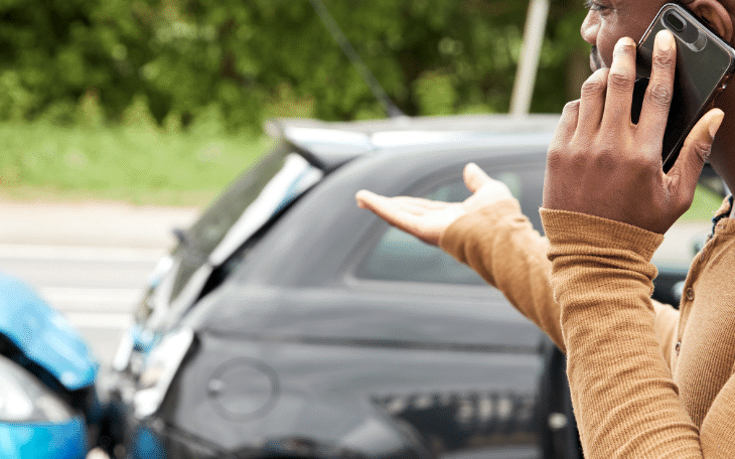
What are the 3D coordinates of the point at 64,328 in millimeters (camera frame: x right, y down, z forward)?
(-1024, 335, 3851)

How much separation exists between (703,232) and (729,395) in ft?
7.46

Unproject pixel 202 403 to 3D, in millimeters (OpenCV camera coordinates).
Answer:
(-435, 459, 3011)

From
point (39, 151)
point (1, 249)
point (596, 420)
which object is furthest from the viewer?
point (39, 151)

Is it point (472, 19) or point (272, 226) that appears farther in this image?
point (472, 19)

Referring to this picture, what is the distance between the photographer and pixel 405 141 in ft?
11.1

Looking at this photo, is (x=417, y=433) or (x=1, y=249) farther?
(x=1, y=249)

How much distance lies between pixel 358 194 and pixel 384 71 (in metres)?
21.3

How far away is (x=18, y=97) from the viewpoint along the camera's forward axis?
2044 centimetres

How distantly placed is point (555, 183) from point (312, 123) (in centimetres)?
273

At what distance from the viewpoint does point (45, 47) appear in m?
21.8

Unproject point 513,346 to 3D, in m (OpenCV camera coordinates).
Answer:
(0.39, 0.32, 3.10)

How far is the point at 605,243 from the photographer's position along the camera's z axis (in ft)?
3.36

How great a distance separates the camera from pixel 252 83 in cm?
2237

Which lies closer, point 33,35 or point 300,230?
point 300,230

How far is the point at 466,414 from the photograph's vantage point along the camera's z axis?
9.93ft

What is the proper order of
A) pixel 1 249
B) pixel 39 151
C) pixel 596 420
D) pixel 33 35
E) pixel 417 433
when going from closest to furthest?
pixel 596 420 → pixel 417 433 → pixel 1 249 → pixel 39 151 → pixel 33 35

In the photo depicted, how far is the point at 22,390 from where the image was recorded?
3.21m

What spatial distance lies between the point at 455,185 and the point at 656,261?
0.59m

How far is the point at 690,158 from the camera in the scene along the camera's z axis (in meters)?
1.02

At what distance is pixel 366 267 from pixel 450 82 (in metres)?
20.2

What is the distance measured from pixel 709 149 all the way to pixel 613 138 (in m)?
0.10

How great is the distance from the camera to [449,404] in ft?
9.94
